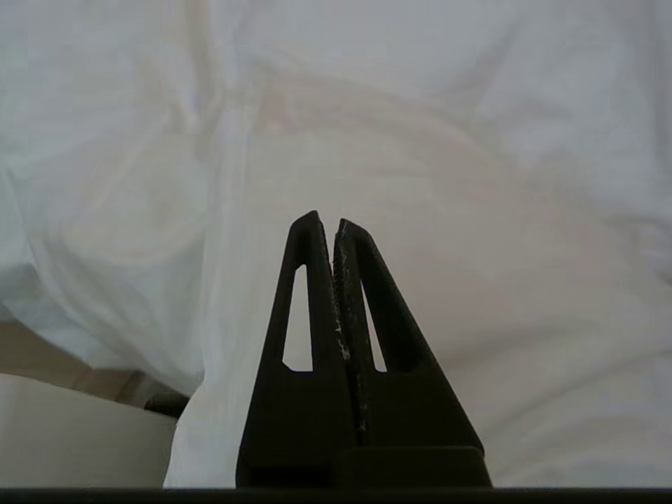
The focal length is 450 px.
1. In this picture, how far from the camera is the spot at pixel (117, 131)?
around 380 mm
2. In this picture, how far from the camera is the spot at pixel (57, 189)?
around 376 mm
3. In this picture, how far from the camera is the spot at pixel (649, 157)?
around 290 mm
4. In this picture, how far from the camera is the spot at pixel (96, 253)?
around 344 mm
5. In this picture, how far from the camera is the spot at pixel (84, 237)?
around 352 mm
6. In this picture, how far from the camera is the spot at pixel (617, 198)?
around 284 mm
